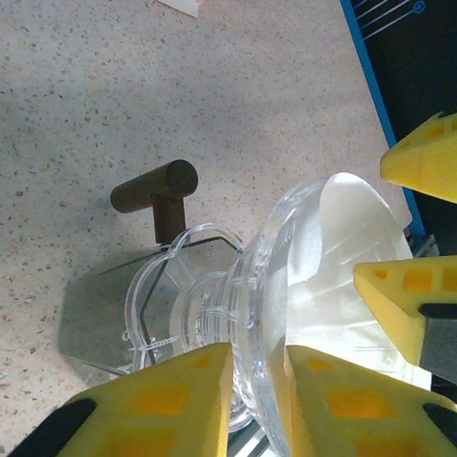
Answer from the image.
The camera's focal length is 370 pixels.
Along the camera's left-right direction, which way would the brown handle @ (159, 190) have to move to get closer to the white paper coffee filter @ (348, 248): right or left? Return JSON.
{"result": "right"}

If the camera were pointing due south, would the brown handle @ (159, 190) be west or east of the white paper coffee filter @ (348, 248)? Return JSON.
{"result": "east"}

